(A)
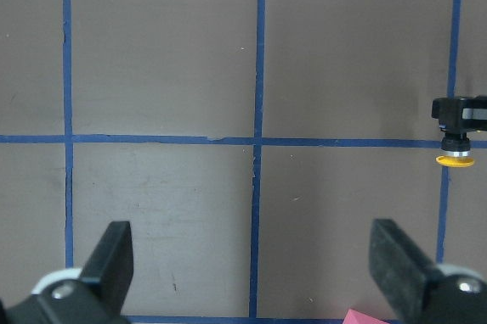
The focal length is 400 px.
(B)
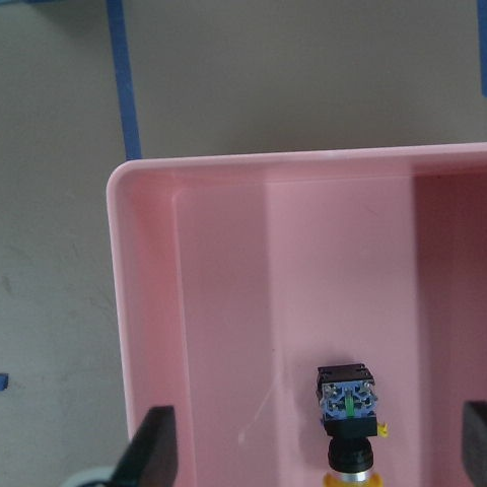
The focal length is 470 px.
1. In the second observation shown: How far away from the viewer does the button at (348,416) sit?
28.9 centimeters
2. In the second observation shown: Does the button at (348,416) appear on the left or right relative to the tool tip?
Right
